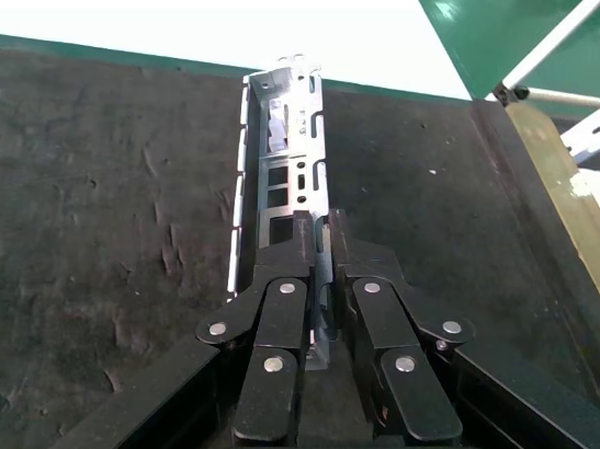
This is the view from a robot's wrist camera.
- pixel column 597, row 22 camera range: 907 millimeters
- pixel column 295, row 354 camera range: 98 millimeters
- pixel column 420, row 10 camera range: 590 millimeters
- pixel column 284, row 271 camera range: 133 millimeters
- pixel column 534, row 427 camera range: 85 millimeters
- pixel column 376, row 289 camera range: 122 millimeters
